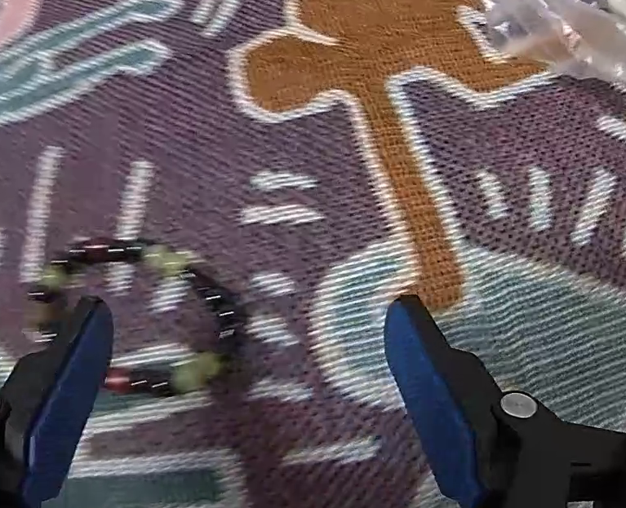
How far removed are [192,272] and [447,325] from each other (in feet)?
0.267

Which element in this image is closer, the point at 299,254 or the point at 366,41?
the point at 299,254

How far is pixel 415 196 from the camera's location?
0.540 feet

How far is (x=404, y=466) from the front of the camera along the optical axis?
131mm

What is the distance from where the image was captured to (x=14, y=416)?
0.071m

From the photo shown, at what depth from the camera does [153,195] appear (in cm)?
17.5

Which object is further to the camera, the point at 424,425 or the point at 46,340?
the point at 46,340

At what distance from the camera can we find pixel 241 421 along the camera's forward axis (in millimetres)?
140

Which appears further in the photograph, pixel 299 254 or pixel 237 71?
pixel 237 71

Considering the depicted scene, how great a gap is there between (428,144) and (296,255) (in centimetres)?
6.1

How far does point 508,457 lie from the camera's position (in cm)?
7.4

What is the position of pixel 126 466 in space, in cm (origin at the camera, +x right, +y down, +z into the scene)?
(-5.4, 6.6, 13.6)

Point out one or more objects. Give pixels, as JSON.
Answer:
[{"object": "bracelet", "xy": [140, 317]}]

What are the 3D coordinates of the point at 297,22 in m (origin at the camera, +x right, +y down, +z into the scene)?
(-0.005, -0.101, 0.204)

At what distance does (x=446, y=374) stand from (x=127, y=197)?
0.436 feet

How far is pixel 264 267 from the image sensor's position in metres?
0.160

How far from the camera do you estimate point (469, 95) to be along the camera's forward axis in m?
0.179

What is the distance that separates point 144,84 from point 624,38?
7.44 inches
